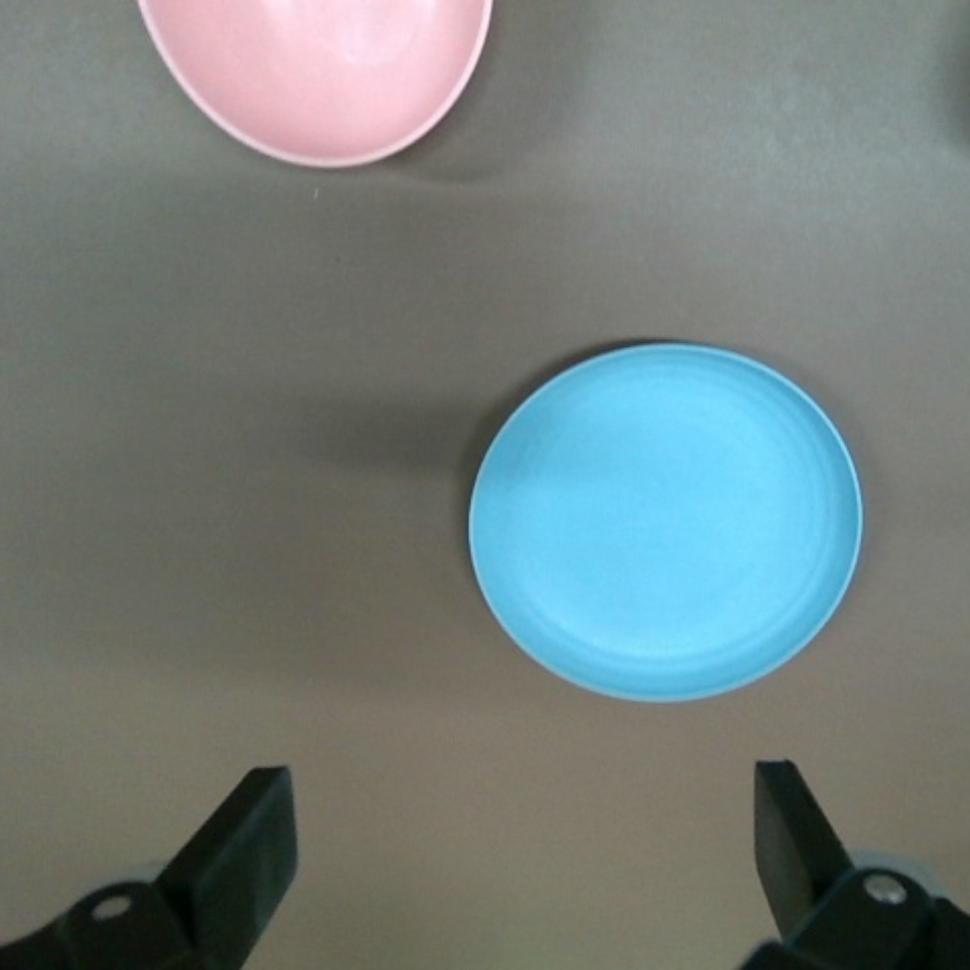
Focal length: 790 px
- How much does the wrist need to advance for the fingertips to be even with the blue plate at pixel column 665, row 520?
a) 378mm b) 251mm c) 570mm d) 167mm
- b
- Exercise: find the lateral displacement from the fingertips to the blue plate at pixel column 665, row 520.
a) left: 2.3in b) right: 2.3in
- b
